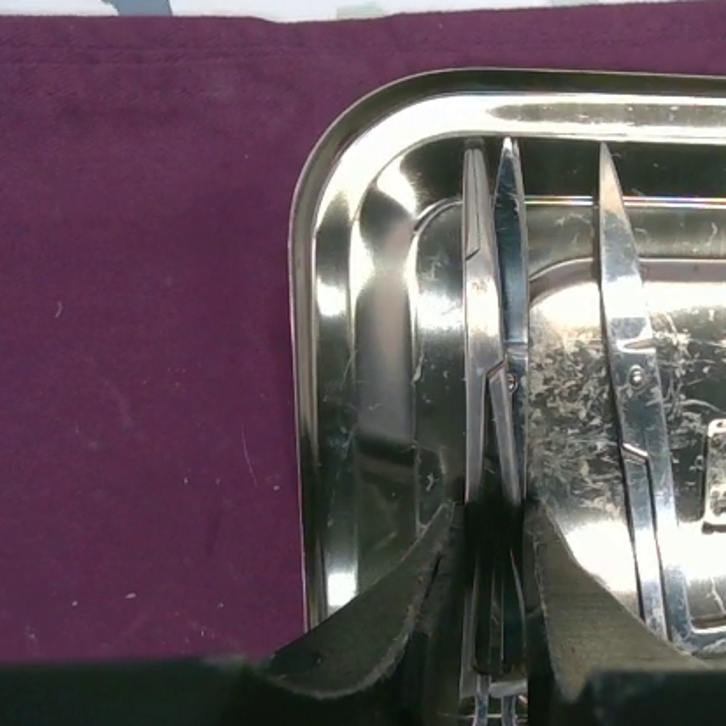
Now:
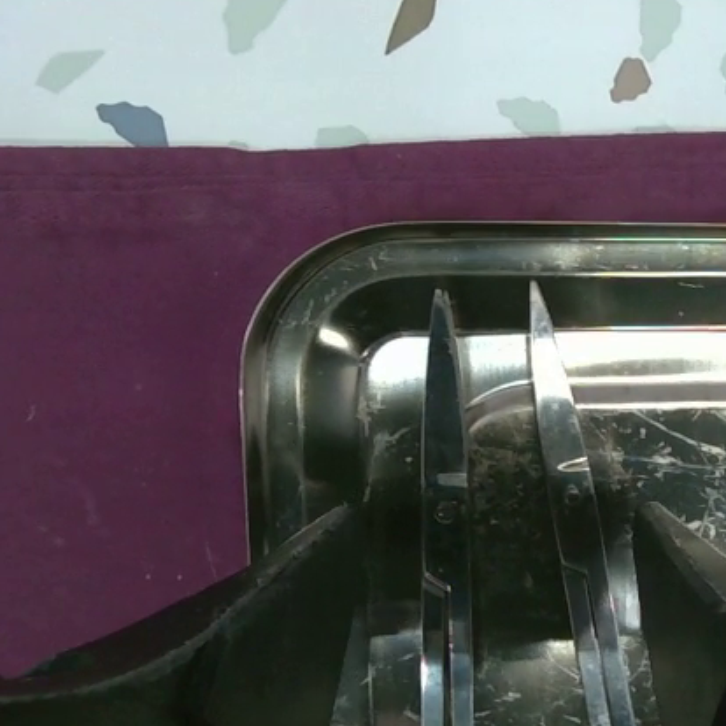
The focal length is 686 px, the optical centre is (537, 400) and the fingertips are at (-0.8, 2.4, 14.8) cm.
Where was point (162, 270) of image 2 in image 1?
[190, 153]
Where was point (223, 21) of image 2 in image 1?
out of view
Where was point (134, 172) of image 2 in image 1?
[155, 44]
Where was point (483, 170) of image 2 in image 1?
[531, 41]
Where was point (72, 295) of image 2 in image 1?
[95, 180]
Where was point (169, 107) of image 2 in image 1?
out of view
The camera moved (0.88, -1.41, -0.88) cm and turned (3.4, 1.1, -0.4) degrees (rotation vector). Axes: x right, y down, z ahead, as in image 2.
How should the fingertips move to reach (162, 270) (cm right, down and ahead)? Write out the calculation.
In image 1: (190, 153)
Lens distortion: small
Corrected for the turn = (190, 153) rotated by (-3.4, -1.1, 0.4) degrees = (182, 193)
Parallax in y = 193 - 270 = -77 px
Pixels from centre = 193 - 400 = -207 px
Depth = (focal length * move down - pixels from centre * move ahead) / parallax = (686 * (-1.41) - (-207) * (-0.88)) / (-77) = (-967.26 - 182.16) / (-77) = -1149.42 / (-77) = 14.9 cm
Right of the camera: about -8.3 cm
Down from the camera: about -2.8 cm
Offset = (right, down, depth) - fingertips = (-8.3, -2.8, 14.9) - (-0.8, 2.4, 14.8) = (-7.5, -5.2, 0.1) cm
Would the fingertips close on that exact spot? no
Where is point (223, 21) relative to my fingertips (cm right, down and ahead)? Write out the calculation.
In image 1: out of view, so can't triangulate
Depth by eye: about 14.7 cm
Right of the camera = (x - centre x) * depth / focal length = (223 - 537) * 14.7 / 686 = -6.7 cm
Down from the camera = (y - centre y) * depth / focal length = (21 - 400) * 14.7 / 686 = -8.1 cm
Offset = (right, down, depth) - fingertips = (-6.7, -8.1, 14.7) - (-0.8, 2.4, 14.8) = (-5.9, -10.5, -0.1) cm
Would the fingertips close on that exact spot? no
